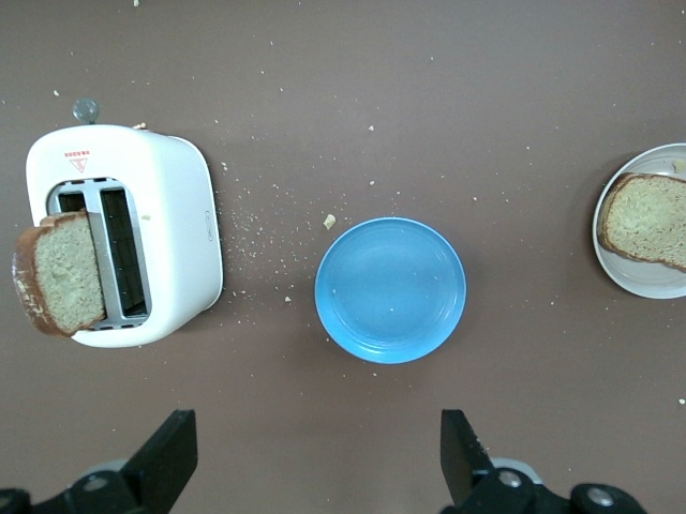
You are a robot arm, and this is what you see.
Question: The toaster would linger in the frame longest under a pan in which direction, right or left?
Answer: left

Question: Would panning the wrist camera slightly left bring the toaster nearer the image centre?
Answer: yes

